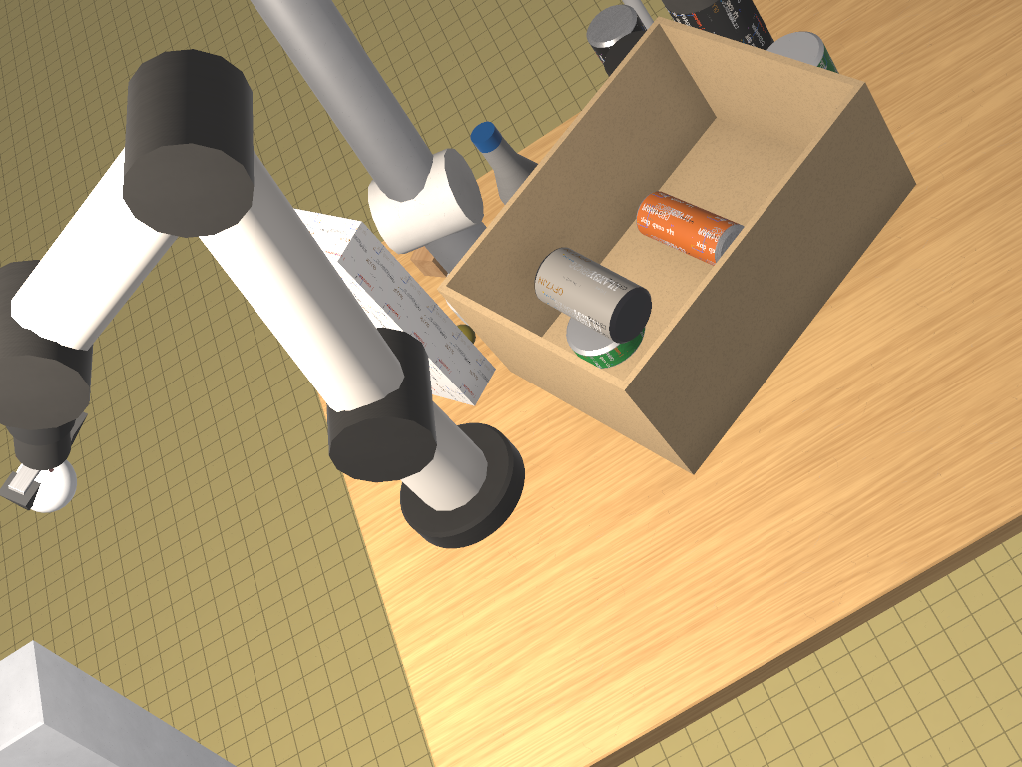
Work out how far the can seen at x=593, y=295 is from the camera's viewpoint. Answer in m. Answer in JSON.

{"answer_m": 1.85}

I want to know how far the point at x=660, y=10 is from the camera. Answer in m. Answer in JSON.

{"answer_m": 3.53}

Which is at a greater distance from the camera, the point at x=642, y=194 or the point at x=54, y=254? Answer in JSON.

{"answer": "point at x=642, y=194"}

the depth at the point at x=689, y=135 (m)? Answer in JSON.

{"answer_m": 2.04}

